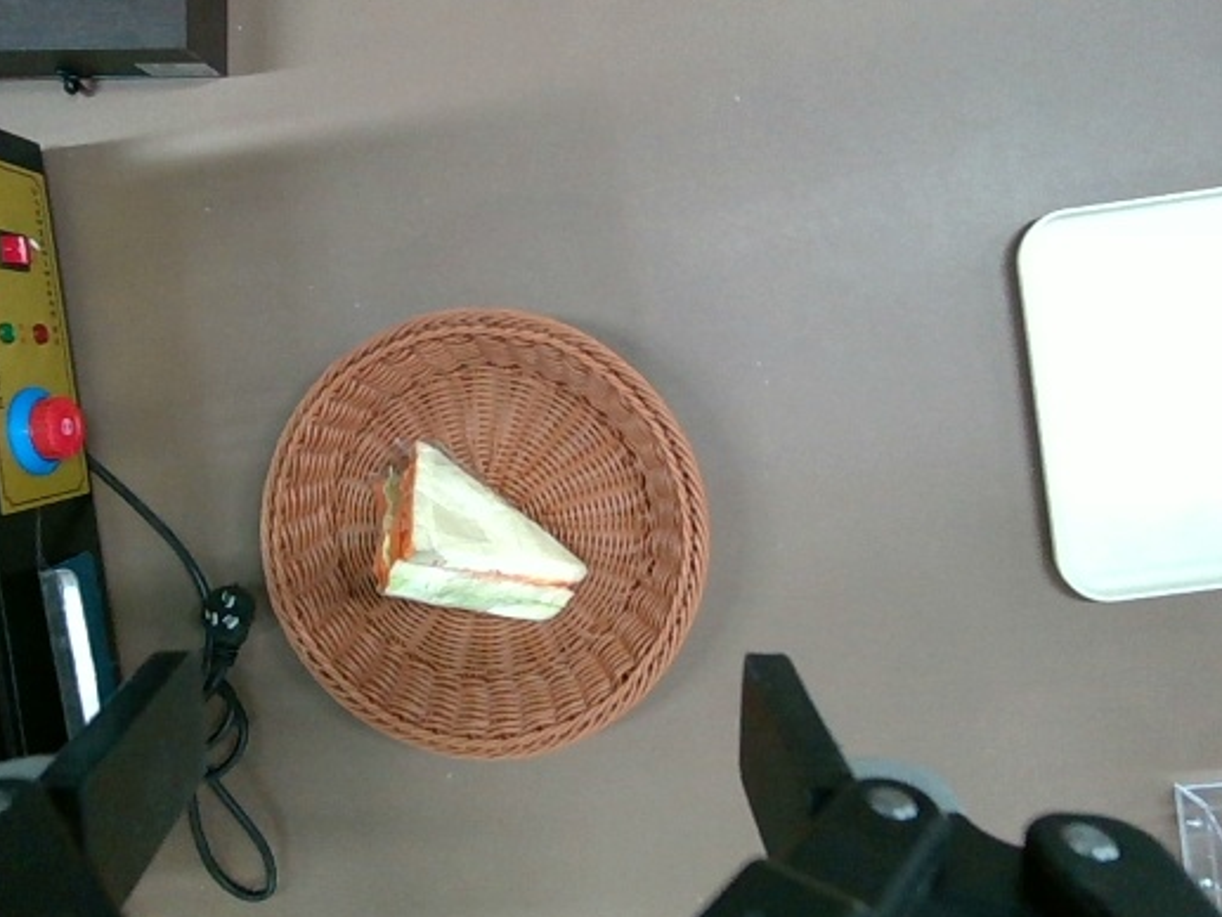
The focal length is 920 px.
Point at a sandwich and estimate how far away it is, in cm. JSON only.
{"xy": [469, 537], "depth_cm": 55.1}
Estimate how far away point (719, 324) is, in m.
0.63
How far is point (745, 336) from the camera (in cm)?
63.3
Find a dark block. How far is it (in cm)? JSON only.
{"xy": [43, 3], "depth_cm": 59.5}
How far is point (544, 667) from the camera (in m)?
0.63
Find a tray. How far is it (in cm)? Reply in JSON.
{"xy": [1183, 386], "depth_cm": 61.0}
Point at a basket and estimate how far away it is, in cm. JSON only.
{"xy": [495, 705], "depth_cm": 62.1}
